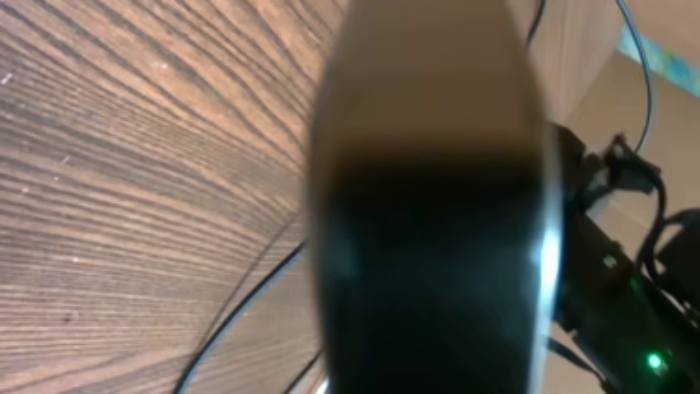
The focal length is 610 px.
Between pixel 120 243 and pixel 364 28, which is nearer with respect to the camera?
pixel 364 28

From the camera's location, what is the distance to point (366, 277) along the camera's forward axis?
45 mm

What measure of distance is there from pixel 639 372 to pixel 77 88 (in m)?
0.280

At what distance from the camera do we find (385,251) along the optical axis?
0.143 ft

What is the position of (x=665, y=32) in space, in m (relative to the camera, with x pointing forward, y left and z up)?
(0.794, -0.436, 0.229)

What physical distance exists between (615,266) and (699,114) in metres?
0.700

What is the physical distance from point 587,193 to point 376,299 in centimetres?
32.2

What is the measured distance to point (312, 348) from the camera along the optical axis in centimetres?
52.0

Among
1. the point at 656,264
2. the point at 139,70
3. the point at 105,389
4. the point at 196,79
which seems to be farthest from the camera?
the point at 656,264

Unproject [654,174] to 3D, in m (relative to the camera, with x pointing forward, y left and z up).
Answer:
(0.377, -0.201, 0.015)

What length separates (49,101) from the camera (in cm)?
18.1

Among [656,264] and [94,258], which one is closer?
[94,258]

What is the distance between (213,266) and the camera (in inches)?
12.15

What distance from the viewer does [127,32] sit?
18.8 cm

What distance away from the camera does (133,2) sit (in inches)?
7.24

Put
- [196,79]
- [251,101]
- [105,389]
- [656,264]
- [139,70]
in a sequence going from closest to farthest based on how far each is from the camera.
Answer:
[139,70], [196,79], [251,101], [105,389], [656,264]

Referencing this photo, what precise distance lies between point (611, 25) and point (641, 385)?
1.967ft

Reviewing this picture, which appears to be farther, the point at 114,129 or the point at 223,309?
the point at 223,309

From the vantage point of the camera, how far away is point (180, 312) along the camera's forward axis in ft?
1.014

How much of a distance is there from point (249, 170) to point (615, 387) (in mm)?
222

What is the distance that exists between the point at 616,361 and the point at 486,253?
30.3 centimetres

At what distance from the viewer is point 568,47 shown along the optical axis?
2.088ft

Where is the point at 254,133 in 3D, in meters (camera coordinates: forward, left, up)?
(0.270, 0.040, 0.027)
